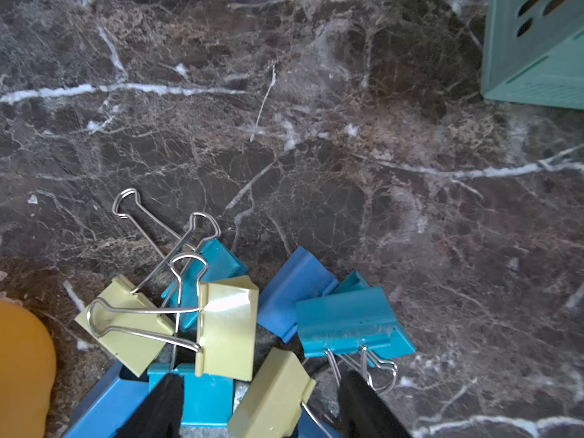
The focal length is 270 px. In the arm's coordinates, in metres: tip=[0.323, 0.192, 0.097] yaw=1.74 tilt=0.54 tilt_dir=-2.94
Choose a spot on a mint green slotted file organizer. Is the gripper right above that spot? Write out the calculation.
Mint green slotted file organizer: at (561, 48)
Where the gripper would land: (260, 328)
Error right in the picture ≈ 0.154 m
Error up in the picture ≈ 0.147 m
Picture right, in the arm's axes = (cos(yaw), sin(yaw)) = (cos(1.74), sin(1.74)) = (-0.168, 0.986)
Picture up, in the arm's axes = (-sin(yaw), cos(yaw)) = (-0.986, -0.168)
Move = error right * picture right + error up * picture up = 0.154 * (-0.168, 0.986) + 0.147 * (-0.986, -0.168) = (-0.171, 0.127) m
New position = tip + move = (0.323, 0.192) + (-0.171, 0.127) = (0.152, 0.319) m
Length of the move = sqrt((-0.171)^2 + 0.127^2) = 0.213 m
Lined up (within 0.02 m)? 0.213 >= 0.02, so no
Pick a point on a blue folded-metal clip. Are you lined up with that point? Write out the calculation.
Blue folded-metal clip: at (208, 390)
Where the gripper would land: (260, 328)
Error right in the picture ≈ -0.030 m
Error up in the picture ≈ -0.029 m
Picture right, in the arm's axes = (cos(yaw), sin(yaw)) = (cos(1.74), sin(1.74)) = (-0.168, 0.986)
Picture up, in the arm's axes = (-sin(yaw), cos(yaw)) = (-0.986, -0.168)
Move = error right * picture right + error up * picture up = -0.030 * (-0.168, 0.986) + (-0.029) * (-0.986, -0.168) = (0.034, -0.025) m
New position = tip + move = (0.323, 0.192) + (0.034, -0.025) = (0.357, 0.167) m
Length of the move = sqrt(0.034^2 + (-0.025)^2) = 0.042 m
Lined up (within 0.02 m)? 0.042 >= 0.02, so no
